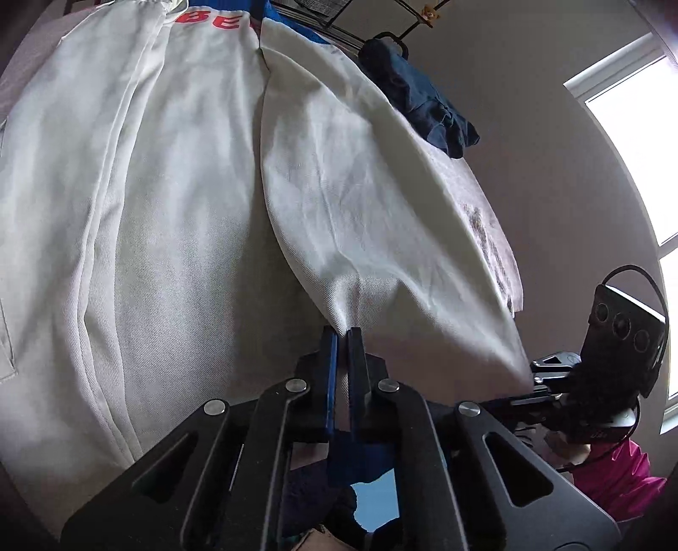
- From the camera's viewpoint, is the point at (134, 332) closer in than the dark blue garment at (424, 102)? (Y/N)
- Y
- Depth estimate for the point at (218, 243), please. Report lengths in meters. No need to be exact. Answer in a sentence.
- The point at (218, 243) is at a depth of 0.14 m.
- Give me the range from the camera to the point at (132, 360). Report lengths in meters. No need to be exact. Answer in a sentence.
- The range from the camera to the point at (132, 360) is 0.08 m.
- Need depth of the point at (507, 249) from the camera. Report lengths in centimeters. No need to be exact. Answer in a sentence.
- The point at (507, 249) lies at roughly 54 cm from the camera.
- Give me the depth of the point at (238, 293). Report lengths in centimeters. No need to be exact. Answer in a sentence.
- The distance between the lens and the point at (238, 293) is 13 cm.
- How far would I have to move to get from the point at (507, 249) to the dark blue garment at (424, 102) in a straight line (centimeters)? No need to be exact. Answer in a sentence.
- The dark blue garment at (424, 102) lies at a distance from the point at (507, 249) of about 39 cm.
